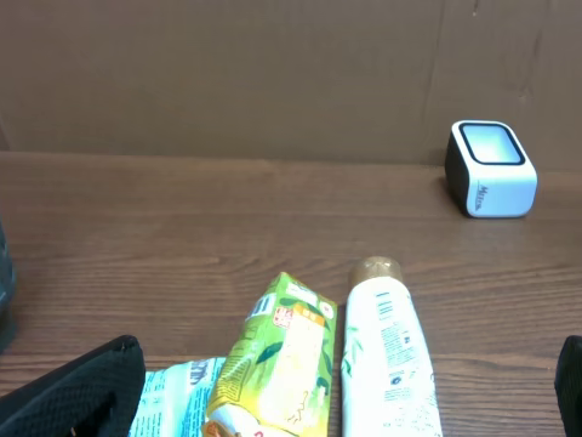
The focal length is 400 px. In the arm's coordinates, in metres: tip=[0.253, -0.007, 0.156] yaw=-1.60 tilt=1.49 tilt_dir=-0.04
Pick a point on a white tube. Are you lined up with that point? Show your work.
White tube: pixel (388, 392)
Where the gripper would land if it went straight down: below the image
Gap right in the image ≈ 0.038 m
Gap up in the image ≈ 0.084 m
Image right, in the arm's axes = (cos(yaw), sin(yaw)) = (cos(-1.60), sin(-1.60)) = (-0.029, -1.000)
Image up, in the arm's axes = (-sin(yaw), cos(yaw)) = (1.000, -0.029)
Move = gap right × image right + gap up × image up = 0.038 × (-0.029, -1.000) + 0.084 × (1.000, -0.029) = (0.083, -0.040) m
Target = tip + move = (0.253, -0.007) + (0.083, -0.040) = (0.336, -0.047) m
Distance to move = √(0.083² + (-0.040)²) = 0.092 m
Lined up (within 0.02 m)? 0.092 ≥ 0.02, so no
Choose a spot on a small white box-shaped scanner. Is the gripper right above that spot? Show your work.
Small white box-shaped scanner: pixel (489, 168)
Where the gripper would land if it went straight down: below the image
Gap right in the image ≈ 0.186 m
Gap up in the image ≈ 0.380 m
Image right, in the arm's axes = (cos(yaw), sin(yaw)) = (cos(-1.60), sin(-1.60)) = (-0.029, -1.000)
Image up, in the arm's axes = (-sin(yaw), cos(yaw)) = (1.000, -0.029)
Move = gap right × image right + gap up × image up = 0.186 × (-0.029, -1.000) + 0.380 × (1.000, -0.029) = (0.375, -0.197) m
Target = tip + move = (0.253, -0.007) + (0.375, -0.197) = (0.628, -0.204) m
Distance to move = √(0.375² + (-0.197)²) = 0.424 m
Lined up (within 0.02 m)? 0.424 ≥ 0.02, so no
